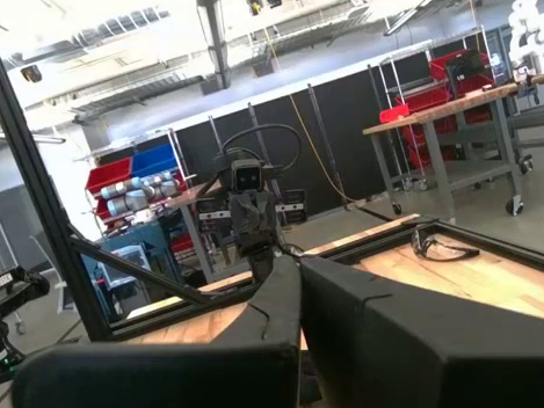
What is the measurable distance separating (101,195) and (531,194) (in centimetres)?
351.6

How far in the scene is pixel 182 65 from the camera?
476.3 cm

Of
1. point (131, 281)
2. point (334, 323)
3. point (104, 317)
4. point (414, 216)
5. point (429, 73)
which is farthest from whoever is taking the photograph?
point (429, 73)

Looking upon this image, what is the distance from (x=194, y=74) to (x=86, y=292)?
451.0 centimetres

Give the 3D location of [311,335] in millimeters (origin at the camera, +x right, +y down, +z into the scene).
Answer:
(9, 30, 86)

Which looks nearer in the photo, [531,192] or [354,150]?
[531,192]

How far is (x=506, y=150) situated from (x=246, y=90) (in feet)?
10.294

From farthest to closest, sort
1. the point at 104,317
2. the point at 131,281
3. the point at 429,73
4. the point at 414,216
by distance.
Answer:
the point at 429,73, the point at 131,281, the point at 414,216, the point at 104,317

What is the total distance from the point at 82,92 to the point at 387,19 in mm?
4072

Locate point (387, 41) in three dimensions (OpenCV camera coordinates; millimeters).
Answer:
(1528, -2154, 4981)

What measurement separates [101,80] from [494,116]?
13.786 ft

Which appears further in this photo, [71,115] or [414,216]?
[71,115]

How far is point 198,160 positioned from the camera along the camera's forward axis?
15.511 feet

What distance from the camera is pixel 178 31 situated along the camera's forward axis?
165.05 inches

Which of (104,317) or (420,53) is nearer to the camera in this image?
(104,317)

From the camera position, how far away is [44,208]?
706 millimetres

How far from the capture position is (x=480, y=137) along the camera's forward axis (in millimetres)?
3489

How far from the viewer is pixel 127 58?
14.521ft

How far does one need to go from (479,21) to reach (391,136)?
79.82 inches

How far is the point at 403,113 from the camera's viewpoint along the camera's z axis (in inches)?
151.13

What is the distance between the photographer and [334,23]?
4859 mm

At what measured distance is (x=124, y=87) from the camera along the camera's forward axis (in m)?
4.713

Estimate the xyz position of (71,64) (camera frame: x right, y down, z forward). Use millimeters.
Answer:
(-2359, -1640, 4314)
